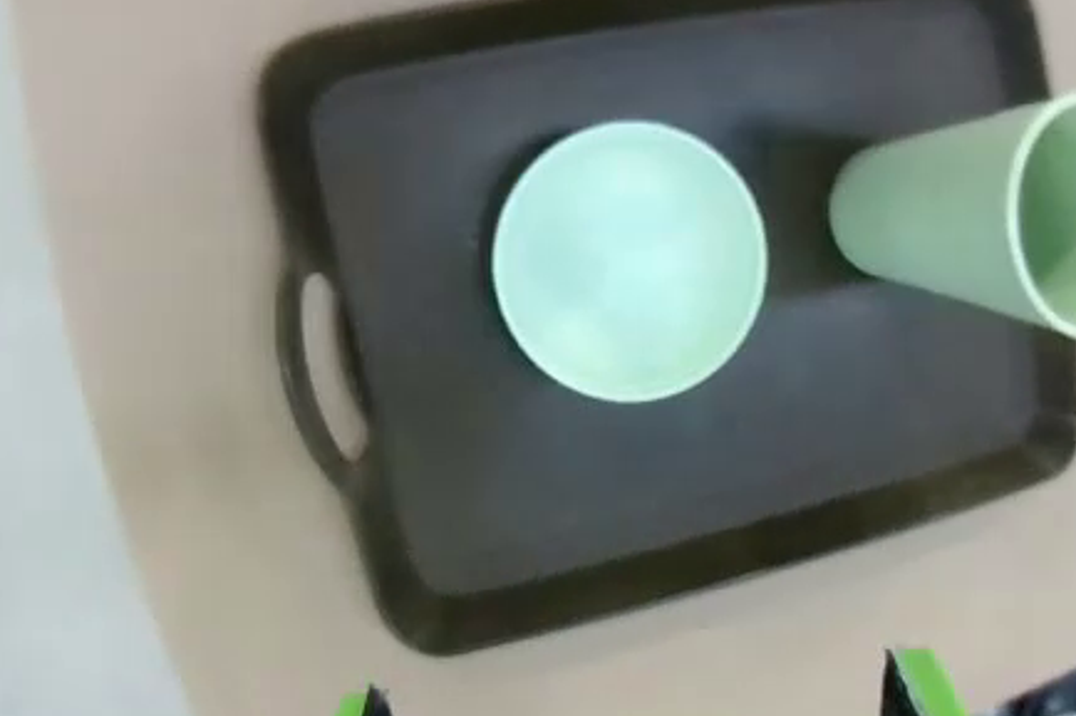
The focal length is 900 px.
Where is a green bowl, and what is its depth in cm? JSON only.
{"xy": [630, 234], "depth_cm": 40.9}
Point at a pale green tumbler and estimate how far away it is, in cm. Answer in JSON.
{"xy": [1005, 204], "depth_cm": 27.4}
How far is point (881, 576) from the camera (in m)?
0.48
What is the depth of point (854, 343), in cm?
44.5
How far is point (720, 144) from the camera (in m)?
0.41
